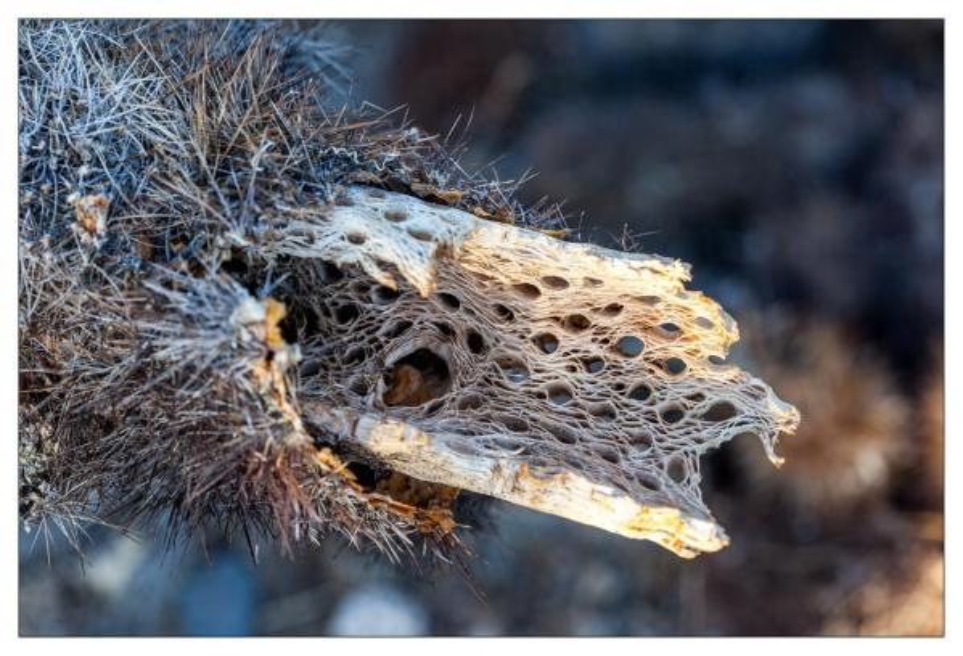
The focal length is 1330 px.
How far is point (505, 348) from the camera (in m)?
0.331
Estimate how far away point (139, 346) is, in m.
0.300
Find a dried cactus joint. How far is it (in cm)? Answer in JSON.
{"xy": [327, 311], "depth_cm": 33.0}
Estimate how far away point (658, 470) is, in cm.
32.0
